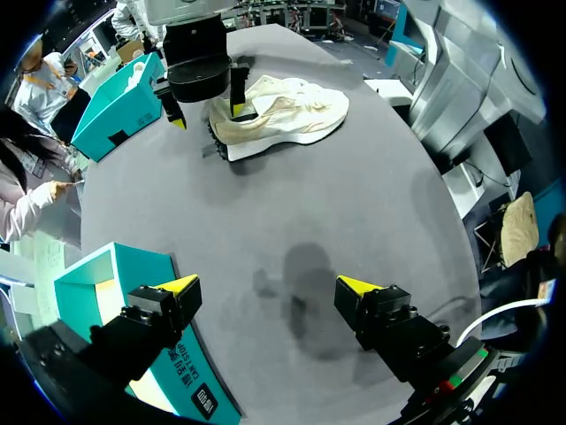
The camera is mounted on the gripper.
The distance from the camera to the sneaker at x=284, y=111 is 275 mm.
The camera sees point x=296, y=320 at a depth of 259 mm.
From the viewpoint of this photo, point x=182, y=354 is 189 mm away.
